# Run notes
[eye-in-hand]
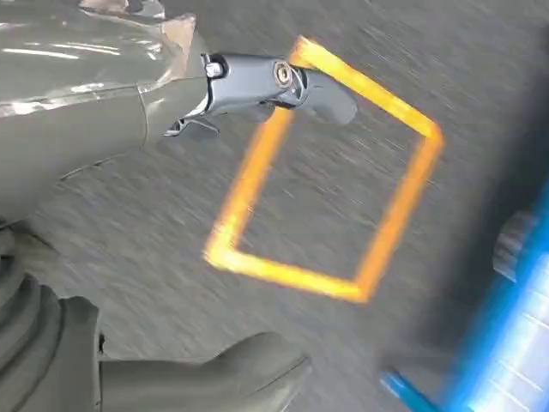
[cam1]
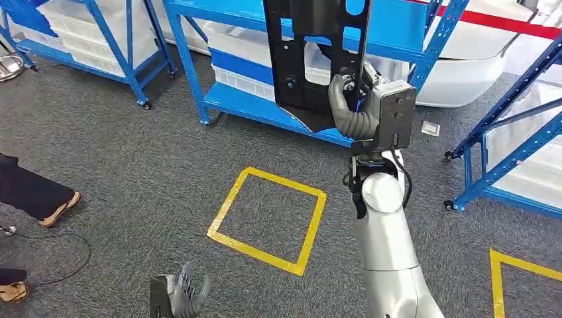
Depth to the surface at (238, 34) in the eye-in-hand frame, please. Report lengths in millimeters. 649 mm
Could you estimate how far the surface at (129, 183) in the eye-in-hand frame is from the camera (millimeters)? 614 mm
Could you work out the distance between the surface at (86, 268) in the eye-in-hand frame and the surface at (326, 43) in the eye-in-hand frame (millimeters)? 592 mm
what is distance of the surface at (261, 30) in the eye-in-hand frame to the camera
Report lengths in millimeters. 664 mm
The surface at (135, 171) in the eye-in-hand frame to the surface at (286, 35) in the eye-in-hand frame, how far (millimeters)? 367 mm
